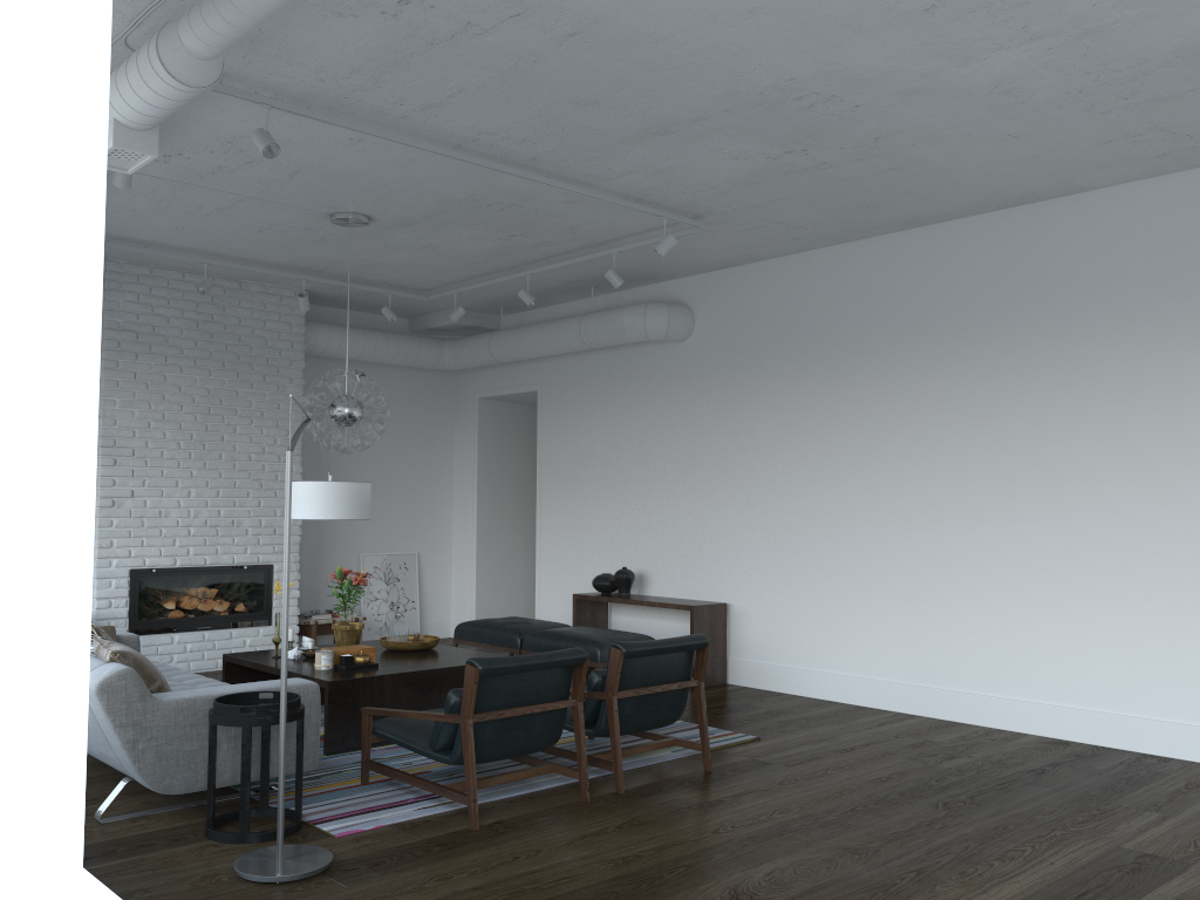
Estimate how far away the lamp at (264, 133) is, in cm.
468.6
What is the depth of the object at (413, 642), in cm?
683.3
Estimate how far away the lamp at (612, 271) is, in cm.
736.7
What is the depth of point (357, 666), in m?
6.000
